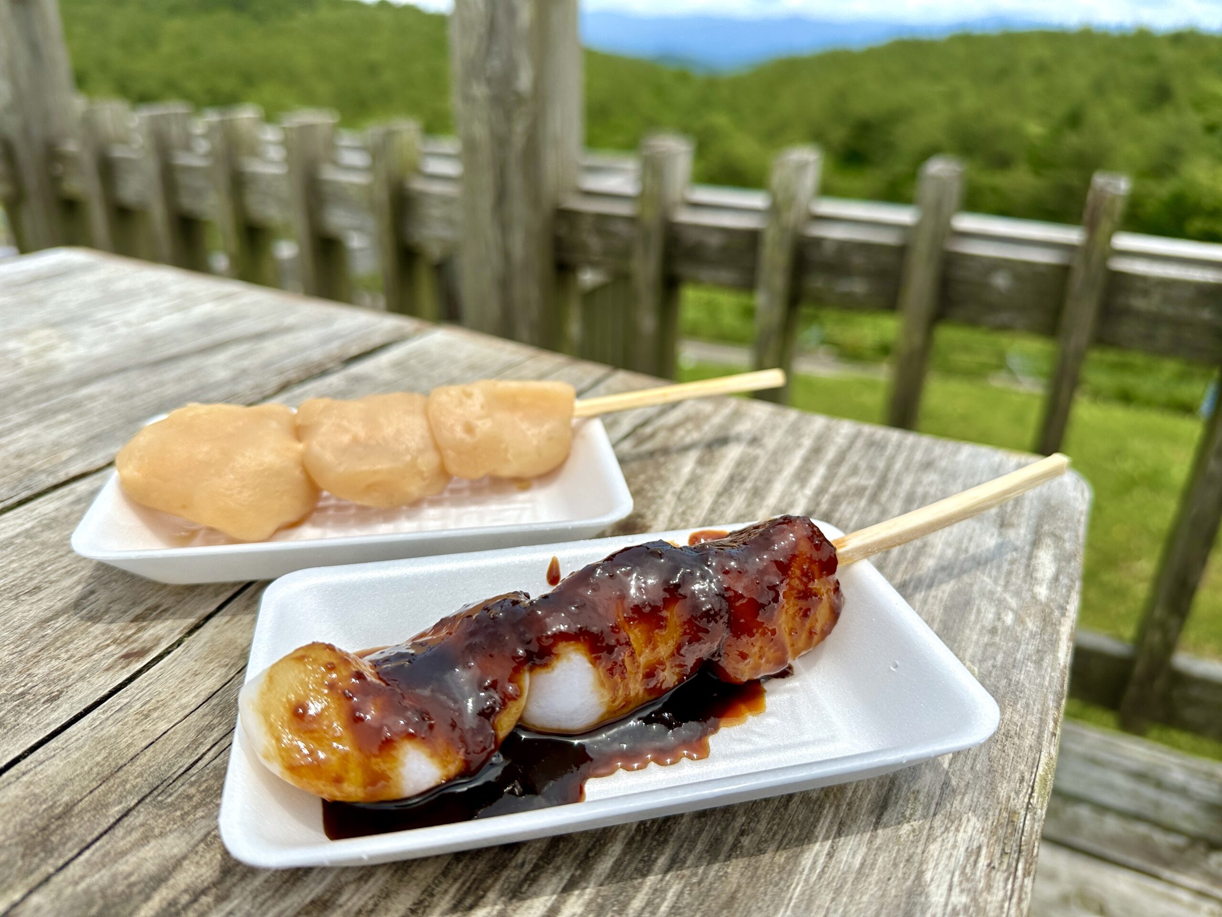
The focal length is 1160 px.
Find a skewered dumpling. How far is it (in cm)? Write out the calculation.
Location: (220, 468)
Endpoints: (118, 456), (313, 483)
Apparent span = √((313 - 118)² + (483 - 456)²) = 197 px
Real span ≈ 4.7 cm
Distance = focal length · real span / apparent span = 1160 · 4.7 / 197 = 27.7 cm
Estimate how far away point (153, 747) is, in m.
0.224
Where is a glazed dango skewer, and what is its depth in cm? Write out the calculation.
Location: (570, 651)
Endpoints: (258, 754), (1065, 467)
Apparent span = √((1065 - 258)² + (754 - 467)²) = 857 px
Real span ≈ 16.3 cm
Distance = focal length · real span / apparent span = 1160 · 16.3 / 857 = 22.1 cm
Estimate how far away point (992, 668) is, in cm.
25.3
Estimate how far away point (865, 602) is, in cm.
24.3
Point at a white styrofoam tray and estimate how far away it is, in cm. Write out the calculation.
Location: (764, 756)
Endpoints: (238, 731), (990, 701)
Apparent span = √((990 - 238)² + (731 - 701)²) = 753 px
Real span ≈ 14.7 cm
Distance = focal length · real span / apparent span = 1160 · 14.7 / 753 = 22.6 cm
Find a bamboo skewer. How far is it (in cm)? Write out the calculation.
Location: (947, 511)
Endpoints: (837, 555), (1067, 462)
Apparent span = √((1067 - 837)² + (555 - 462)²) = 248 px
Real span ≈ 5.5 cm
Distance = focal length · real span / apparent span = 1160 · 5.5 / 248 = 25.7 cm
